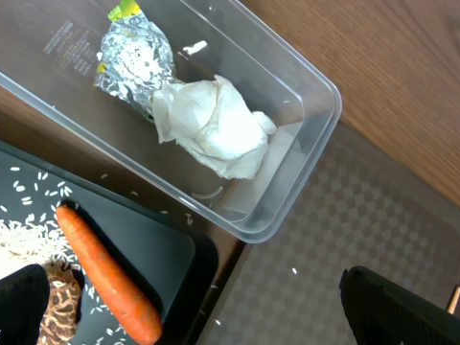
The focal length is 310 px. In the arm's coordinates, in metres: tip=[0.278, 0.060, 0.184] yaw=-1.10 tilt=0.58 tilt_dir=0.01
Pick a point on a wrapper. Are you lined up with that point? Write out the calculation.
Wrapper: at (132, 57)
Going straight down, the gripper lands at: (135, 220)
Offset right in the picture: about -0.009 m
Offset up in the picture: about 0.132 m
Picture right, in the arm's axes = (cos(yaw), sin(yaw)) = (cos(-1.10), sin(-1.10)) = (0.454, -0.891)
Picture up, in the arm's axes = (-sin(yaw), cos(yaw)) = (0.891, 0.454)
Move = offset right * picture right + offset up * picture up = -0.009 * (0.454, -0.891) + 0.132 * (0.891, 0.454) = (0.114, 0.068) m
Goal = tip + move = (0.278, 0.060) + (0.114, 0.068) = (0.392, 0.128) m
Length of the move = sqrt(0.114^2 + 0.068^2) = 0.133 m
Lined up (within 0.02 m)? 0.133 >= 0.02, so no
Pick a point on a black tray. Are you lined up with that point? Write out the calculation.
Black tray: at (162, 235)
Going straight down, the gripper lands at: (135, 220)
Offset right in the picture: about 0.024 m
Offset up in the picture: about -0.014 m
Picture right, in the arm's axes = (cos(yaw), sin(yaw)) = (cos(-1.10), sin(-1.10)) = (0.454, -0.891)
Picture up, in the arm's axes = (-sin(yaw), cos(yaw)) = (0.891, 0.454)
Move = offset right * picture right + offset up * picture up = 0.024 * (0.454, -0.891) + (-0.014) * (0.891, 0.454) = (-0.002, -0.028) m
Goal = tip + move = (0.278, 0.060) + (-0.002, -0.028) = (0.276, 0.032) m
Length of the move = sqrt((-0.002)^2 + (-0.028)^2) = 0.028 m
Lined up (within 0.02 m)? 0.028 >= 0.02, so no
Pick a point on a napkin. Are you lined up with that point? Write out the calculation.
Napkin: at (215, 125)
Going straight down, the gripper lands at: (135, 220)
Offset right in the picture: about 0.061 m
Offset up in the picture: about 0.083 m
Picture right, in the arm's axes = (cos(yaw), sin(yaw)) = (cos(-1.10), sin(-1.10)) = (0.454, -0.891)
Picture up, in the arm's axes = (-sin(yaw), cos(yaw)) = (0.891, 0.454)
Move = offset right * picture right + offset up * picture up = 0.061 * (0.454, -0.891) + 0.083 * (0.891, 0.454) = (0.102, -0.017) m
Goal = tip + move = (0.278, 0.060) + (0.102, -0.017) = (0.380, 0.043) m
Length of the move = sqrt(0.102^2 + (-0.017)^2) = 0.103 m
Lined up (within 0.02 m)? 0.103 >= 0.02, so no
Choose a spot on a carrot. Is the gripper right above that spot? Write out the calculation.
Carrot: at (104, 278)
Going straight down, the gripper lands at: (135, 220)
Offset right in the picture: about -0.025 m
Offset up in the picture: about -0.045 m
Picture right, in the arm's axes = (cos(yaw), sin(yaw)) = (cos(-1.10), sin(-1.10)) = (0.454, -0.891)
Picture up, in the arm's axes = (-sin(yaw), cos(yaw)) = (0.891, 0.454)
Move = offset right * picture right + offset up * picture up = -0.025 * (0.454, -0.891) + (-0.045) * (0.891, 0.454) = (-0.051, 0.002) m
Goal = tip + move = (0.278, 0.060) + (-0.051, 0.002) = (0.227, 0.062) m
Length of the move = sqrt((-0.051)^2 + 0.002^2) = 0.051 m
Lined up (within 0.02 m)? 0.051 >= 0.02, so no
